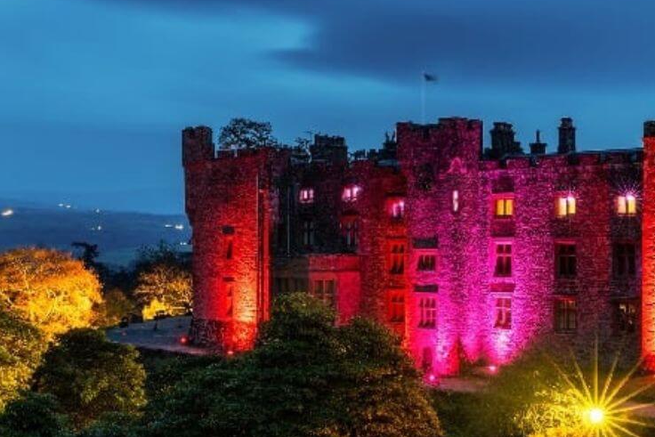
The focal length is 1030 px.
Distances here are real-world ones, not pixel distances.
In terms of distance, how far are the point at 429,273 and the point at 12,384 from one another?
20.3 metres

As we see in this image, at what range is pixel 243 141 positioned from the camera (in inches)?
2614

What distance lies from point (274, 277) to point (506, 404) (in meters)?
18.7

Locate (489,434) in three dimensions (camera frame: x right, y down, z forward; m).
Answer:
(5.32, 7.10, 33.44)

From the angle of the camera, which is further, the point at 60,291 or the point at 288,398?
the point at 60,291

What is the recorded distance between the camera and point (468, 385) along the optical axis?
137 ft

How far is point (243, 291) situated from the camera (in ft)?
169

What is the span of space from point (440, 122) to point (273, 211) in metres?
10.2

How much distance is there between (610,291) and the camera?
133ft

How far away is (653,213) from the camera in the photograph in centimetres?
3765

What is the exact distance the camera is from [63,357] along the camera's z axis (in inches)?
1364

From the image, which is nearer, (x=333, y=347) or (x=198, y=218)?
(x=333, y=347)

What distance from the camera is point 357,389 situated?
26.0 metres

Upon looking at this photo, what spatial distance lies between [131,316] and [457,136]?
119 ft

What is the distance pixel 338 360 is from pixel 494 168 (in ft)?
65.6

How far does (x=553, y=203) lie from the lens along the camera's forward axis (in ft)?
139

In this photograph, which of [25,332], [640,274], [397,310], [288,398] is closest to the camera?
[288,398]

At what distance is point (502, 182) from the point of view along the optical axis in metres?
43.8

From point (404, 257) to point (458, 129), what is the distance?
6.54m

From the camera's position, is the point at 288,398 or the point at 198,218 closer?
the point at 288,398

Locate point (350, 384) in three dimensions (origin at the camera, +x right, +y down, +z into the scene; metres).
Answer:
(0.57, 4.22, 26.14)

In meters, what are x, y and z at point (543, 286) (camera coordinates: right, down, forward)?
(8.97, 2.81, 42.42)

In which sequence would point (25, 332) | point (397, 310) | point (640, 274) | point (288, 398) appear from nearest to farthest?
point (288, 398) < point (25, 332) < point (640, 274) < point (397, 310)
